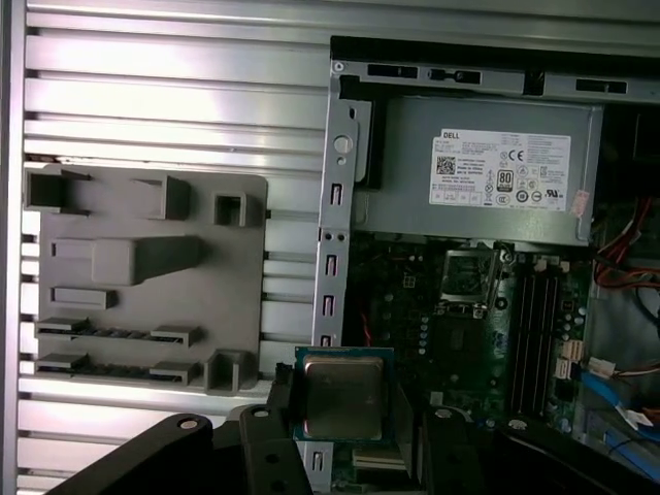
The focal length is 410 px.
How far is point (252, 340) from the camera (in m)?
0.393
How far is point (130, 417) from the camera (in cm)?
40.7
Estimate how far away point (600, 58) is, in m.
0.214
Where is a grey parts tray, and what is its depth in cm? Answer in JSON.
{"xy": [152, 268], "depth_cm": 28.2}
